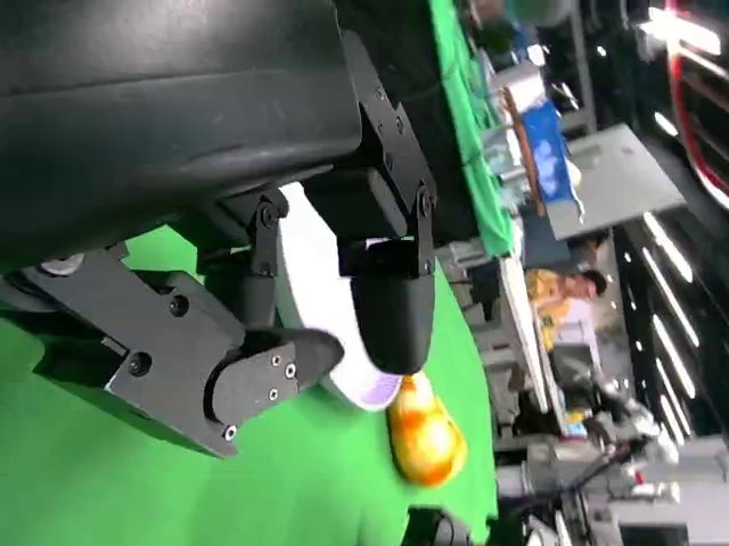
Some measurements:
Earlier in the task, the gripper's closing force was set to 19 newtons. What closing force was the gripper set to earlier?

19 newtons

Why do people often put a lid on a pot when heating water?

A lid keeps the heat in, so the water boils faster.

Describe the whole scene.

A black robotic gripper reaches over a bright green surface, where a white dish and a rounded yellow-orange object sit close together. Behind it is a cluttered indoor workspace with equipment, rows of ceiling lights and a person in yellow. The camera view is strongly tilted.

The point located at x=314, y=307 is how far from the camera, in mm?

313 mm

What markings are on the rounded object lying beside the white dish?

Orange-red patches on yellow

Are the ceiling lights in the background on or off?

On

